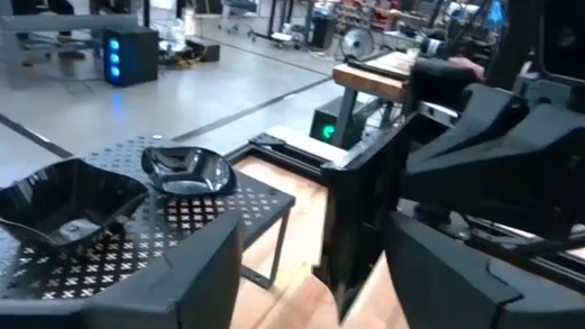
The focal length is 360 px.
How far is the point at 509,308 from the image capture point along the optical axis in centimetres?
5.9

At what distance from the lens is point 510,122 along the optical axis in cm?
18.7

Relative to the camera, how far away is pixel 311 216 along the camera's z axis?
61.0cm

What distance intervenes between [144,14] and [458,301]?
4034 mm

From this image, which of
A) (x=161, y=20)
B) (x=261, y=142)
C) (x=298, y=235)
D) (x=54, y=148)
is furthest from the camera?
(x=161, y=20)

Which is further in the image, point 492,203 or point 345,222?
point 492,203

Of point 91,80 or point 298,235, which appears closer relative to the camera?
point 298,235

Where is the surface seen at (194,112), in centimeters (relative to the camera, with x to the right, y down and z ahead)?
(-79.3, -41.8, 293.9)

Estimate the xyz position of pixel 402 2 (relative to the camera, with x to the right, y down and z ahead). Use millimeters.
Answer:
(1280, -1881, 4240)

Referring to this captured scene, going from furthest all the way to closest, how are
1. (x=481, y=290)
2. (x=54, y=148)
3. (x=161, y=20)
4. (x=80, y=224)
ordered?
(x=161, y=20) → (x=54, y=148) → (x=80, y=224) → (x=481, y=290)

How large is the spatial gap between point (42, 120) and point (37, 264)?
2.586 meters

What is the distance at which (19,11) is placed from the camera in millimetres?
2764

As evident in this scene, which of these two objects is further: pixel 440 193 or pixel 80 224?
pixel 80 224

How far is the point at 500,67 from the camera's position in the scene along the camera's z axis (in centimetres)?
49.2

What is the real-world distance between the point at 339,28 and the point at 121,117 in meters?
3.109

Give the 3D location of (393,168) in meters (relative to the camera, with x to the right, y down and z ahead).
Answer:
(0.038, 0.002, 0.139)

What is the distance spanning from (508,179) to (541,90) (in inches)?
2.38

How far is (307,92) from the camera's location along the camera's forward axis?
3958mm

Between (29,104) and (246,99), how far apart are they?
67.07 inches

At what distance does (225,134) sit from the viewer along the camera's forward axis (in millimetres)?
2697

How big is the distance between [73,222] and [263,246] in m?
0.273

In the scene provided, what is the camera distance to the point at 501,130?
0.604 feet

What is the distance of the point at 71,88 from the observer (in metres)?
2.922
